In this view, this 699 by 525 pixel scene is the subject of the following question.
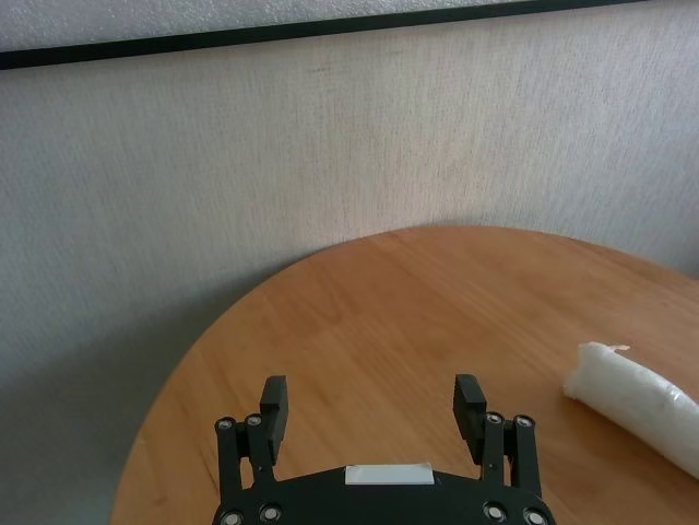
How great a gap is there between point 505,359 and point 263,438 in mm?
301

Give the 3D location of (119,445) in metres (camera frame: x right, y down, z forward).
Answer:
(-0.322, 0.255, 0.608)

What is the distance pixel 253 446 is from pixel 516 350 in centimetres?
31.7

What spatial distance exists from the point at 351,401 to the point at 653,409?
0.220 metres

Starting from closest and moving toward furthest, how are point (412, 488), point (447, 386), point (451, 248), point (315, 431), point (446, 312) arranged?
point (412, 488), point (315, 431), point (447, 386), point (446, 312), point (451, 248)

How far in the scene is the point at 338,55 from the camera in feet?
1.328

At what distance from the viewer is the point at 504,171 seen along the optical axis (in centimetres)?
55.5

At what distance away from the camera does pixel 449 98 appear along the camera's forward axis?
0.470 m

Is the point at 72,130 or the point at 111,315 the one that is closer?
the point at 72,130

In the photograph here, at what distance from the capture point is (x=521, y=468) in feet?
0.403

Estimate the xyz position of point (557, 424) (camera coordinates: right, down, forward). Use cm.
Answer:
(16.6, 12.3, 33.0)

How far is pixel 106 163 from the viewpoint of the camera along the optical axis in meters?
0.394

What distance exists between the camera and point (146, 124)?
0.386 metres

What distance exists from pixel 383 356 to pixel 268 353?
0.108 metres

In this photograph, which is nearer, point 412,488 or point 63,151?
point 412,488

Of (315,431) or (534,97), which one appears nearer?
(315,431)

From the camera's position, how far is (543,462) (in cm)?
30.9

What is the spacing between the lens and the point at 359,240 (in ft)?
1.762

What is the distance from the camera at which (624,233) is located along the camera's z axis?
0.720 m

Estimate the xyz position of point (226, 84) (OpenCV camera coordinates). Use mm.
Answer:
(-107, -166, 388)

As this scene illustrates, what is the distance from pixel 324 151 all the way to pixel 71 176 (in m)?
0.243

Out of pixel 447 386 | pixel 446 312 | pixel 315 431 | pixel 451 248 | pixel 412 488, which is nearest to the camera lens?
pixel 412 488

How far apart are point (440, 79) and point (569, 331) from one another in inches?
11.31
